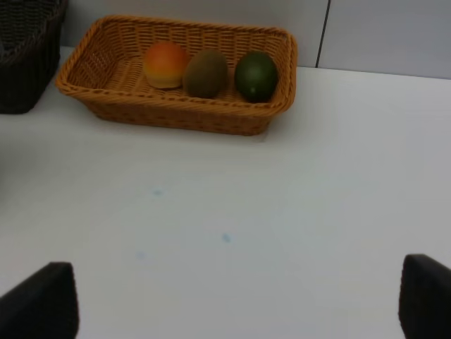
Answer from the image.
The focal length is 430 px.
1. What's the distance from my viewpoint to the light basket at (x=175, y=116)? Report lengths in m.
0.550 meters
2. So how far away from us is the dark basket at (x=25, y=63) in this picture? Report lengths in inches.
21.5 inches
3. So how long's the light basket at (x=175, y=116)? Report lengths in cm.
29.8 centimeters
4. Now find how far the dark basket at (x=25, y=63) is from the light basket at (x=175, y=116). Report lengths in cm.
19.9 centimeters
